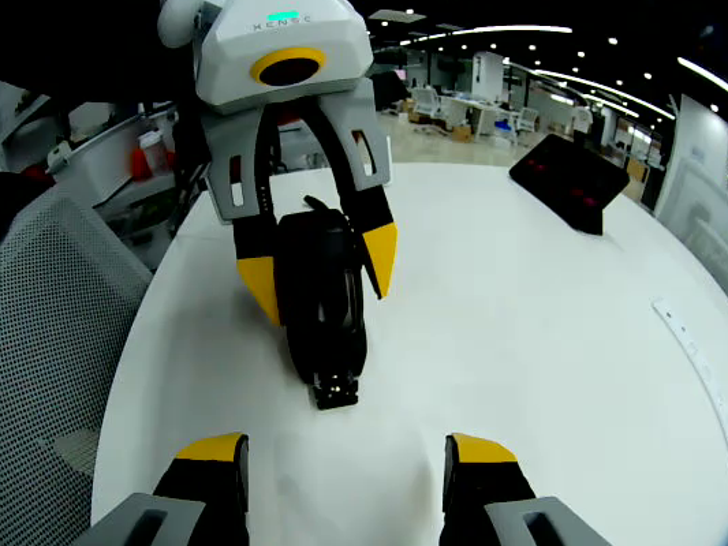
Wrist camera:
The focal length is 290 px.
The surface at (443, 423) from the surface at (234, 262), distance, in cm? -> 23.8
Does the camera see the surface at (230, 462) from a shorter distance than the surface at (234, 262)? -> yes
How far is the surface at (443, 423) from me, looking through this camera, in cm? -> 14.7
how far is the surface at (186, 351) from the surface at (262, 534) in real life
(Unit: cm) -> 14.4
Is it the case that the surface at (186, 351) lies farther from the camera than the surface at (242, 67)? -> yes
